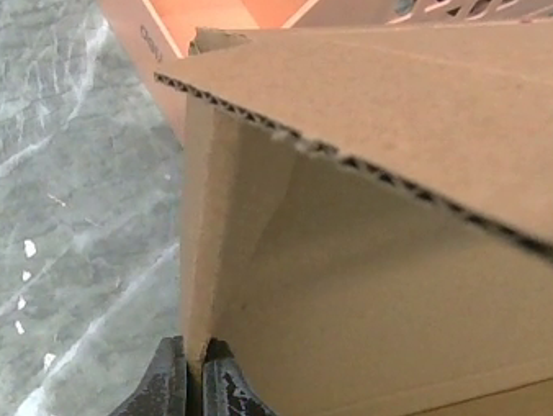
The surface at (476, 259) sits 20 cm from the camera.
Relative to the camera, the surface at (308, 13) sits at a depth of 22 cm.
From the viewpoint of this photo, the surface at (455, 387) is 22 cm away.
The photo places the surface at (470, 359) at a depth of 22 cm.
